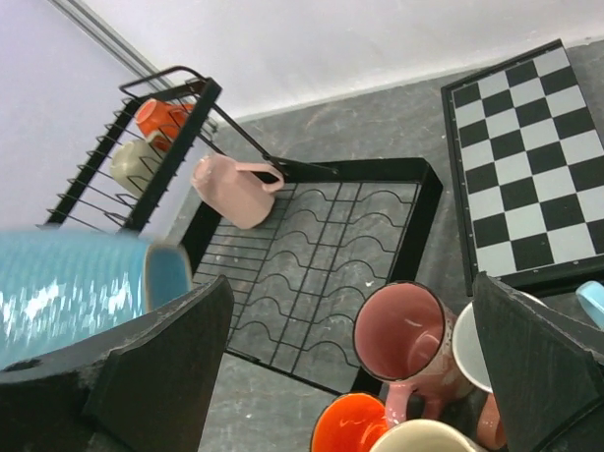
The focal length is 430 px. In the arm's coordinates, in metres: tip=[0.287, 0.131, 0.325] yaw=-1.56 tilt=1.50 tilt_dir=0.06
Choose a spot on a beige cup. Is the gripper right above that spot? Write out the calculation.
Beige cup: pixel (423, 446)
Spot straight below the gripper: (530, 428)
Gap right in the picture ≈ -0.061 m
Gap up in the picture ≈ -0.022 m
Picture right, in the arm's axes = (cos(yaw), sin(yaw)) = (cos(-1.56), sin(-1.56)) = (0.011, -1.000)
Picture up, in the arm's axes = (-sin(yaw), cos(yaw)) = (1.000, 0.011)
Move = gap right × picture right + gap up × picture up = -0.061 × (0.011, -1.000) + (-0.022) × (1.000, 0.011) = (-0.023, 0.061) m
New position = tip + move = (0.287, 0.131) + (-0.023, 0.061) = (0.264, 0.192) m
Length of the move = √((-0.023)² + 0.061²) = 0.065 m
Lined up (within 0.02 m)? 0.065 ≥ 0.02, so no
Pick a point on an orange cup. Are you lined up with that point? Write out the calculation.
Orange cup: pixel (350, 426)
Spot straight below the gripper: (530, 428)
Gap right in the picture ≈ -0.153 m
Gap up in the picture ≈ 0.007 m
Picture right, in the arm's axes = (cos(yaw), sin(yaw)) = (cos(-1.56), sin(-1.56)) = (0.011, -1.000)
Picture up, in the arm's axes = (-sin(yaw), cos(yaw)) = (1.000, 0.011)
Move = gap right × picture right + gap up × picture up = -0.153 × (0.011, -1.000) + 0.007 × (1.000, 0.011) = (0.005, 0.153) m
New position = tip + move = (0.287, 0.131) + (0.005, 0.153) = (0.292, 0.284) m
Length of the move = √(0.005² + 0.153²) = 0.153 m
Lined up (within 0.02 m)? 0.153 ≥ 0.02, so no
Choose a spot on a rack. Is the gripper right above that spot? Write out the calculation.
Rack: pixel (335, 245)
Spot straight below the gripper: (530, 428)
Gap right in the picture ≈ -0.194 m
Gap up in the picture ≈ 0.242 m
Picture right, in the arm's axes = (cos(yaw), sin(yaw)) = (cos(-1.56), sin(-1.56)) = (0.011, -1.000)
Picture up, in the arm's axes = (-sin(yaw), cos(yaw)) = (1.000, 0.011)
Move = gap right × picture right + gap up × picture up = -0.194 × (0.011, -1.000) + 0.242 × (1.000, 0.011) = (0.240, 0.197) m
New position = tip + move = (0.287, 0.131) + (0.240, 0.197) = (0.527, 0.328) m
Length of the move = √(0.240² + 0.197²) = 0.310 m
Lined up (within 0.02 m)? 0.310 ≥ 0.02, so no
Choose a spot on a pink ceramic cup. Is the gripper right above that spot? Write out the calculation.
Pink ceramic cup: pixel (405, 321)
Spot straight below the gripper: (530, 428)
Gap right in the picture ≈ -0.089 m
Gap up in the picture ≈ 0.099 m
Picture right, in the arm's axes = (cos(yaw), sin(yaw)) = (cos(-1.56), sin(-1.56)) = (0.011, -1.000)
Picture up, in the arm's axes = (-sin(yaw), cos(yaw)) = (1.000, 0.011)
Move = gap right × picture right + gap up × picture up = -0.089 × (0.011, -1.000) + 0.099 × (1.000, 0.011) = (0.098, 0.090) m
New position = tip + move = (0.287, 0.131) + (0.098, 0.090) = (0.385, 0.221) m
Length of the move = √(0.098² + 0.090²) = 0.133 m
Lined up (within 0.02 m)? 0.133 ≥ 0.02, so no
